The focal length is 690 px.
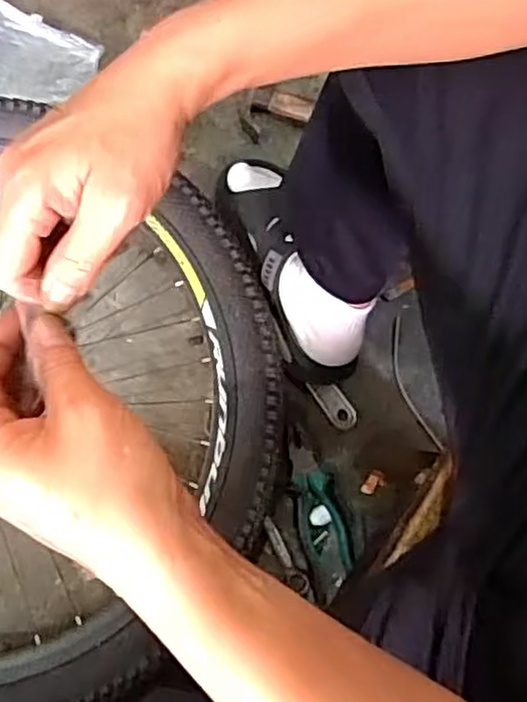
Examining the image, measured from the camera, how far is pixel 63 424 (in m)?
0.280

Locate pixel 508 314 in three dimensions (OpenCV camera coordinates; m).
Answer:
(0.136, -0.024, 0.428)

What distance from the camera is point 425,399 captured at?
32.70 inches

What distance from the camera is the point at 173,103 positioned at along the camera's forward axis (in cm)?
30.5

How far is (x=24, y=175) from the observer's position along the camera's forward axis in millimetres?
290

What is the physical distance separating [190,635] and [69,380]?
0.115m

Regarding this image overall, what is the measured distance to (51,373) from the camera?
30.4 centimetres

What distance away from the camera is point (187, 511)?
29.7cm

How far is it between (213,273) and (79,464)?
19.16 inches

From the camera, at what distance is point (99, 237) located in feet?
0.997

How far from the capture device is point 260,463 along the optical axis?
0.730m

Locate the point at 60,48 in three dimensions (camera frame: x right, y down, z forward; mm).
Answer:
(-257, -379, 807)

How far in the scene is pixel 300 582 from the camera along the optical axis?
31.10 inches

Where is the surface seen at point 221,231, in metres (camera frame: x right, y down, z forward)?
(-0.052, -0.133, 0.747)
